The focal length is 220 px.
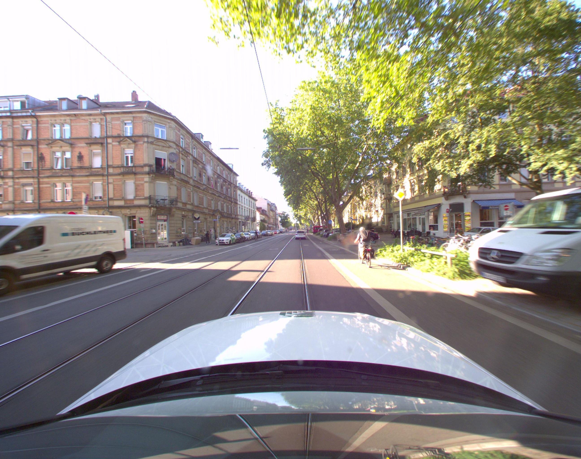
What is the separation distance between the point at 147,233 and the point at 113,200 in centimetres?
523

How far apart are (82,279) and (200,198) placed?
26.7 m

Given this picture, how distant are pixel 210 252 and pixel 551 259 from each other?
17717 mm

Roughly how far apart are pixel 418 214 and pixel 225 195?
35.0 metres

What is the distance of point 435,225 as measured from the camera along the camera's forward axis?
89.9 feet

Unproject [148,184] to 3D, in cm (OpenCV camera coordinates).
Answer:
(-1631, -482, 2430)

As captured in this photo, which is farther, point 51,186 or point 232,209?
point 232,209

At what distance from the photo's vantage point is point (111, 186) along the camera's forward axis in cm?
2428

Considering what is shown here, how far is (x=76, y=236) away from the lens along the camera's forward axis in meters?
8.32

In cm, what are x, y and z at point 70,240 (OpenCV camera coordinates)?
(-836, 46, 810)

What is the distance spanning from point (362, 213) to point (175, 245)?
4570cm

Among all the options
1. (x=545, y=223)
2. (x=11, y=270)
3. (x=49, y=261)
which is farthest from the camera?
(x=49, y=261)

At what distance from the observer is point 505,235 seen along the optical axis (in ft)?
15.2

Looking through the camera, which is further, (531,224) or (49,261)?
(49,261)

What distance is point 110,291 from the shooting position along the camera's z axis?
6.23 metres

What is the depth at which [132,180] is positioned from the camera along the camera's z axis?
24329mm

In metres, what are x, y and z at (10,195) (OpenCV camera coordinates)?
(-32.06, -3.69, 24.56)

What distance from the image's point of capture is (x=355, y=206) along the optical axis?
212ft

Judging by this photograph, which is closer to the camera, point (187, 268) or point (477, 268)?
point (477, 268)

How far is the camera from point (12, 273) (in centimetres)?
662

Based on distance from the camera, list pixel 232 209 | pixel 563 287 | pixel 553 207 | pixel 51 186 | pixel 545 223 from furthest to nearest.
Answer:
pixel 232 209, pixel 51 186, pixel 553 207, pixel 545 223, pixel 563 287

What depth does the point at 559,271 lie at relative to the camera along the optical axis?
3.62 metres

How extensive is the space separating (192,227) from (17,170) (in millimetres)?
19170
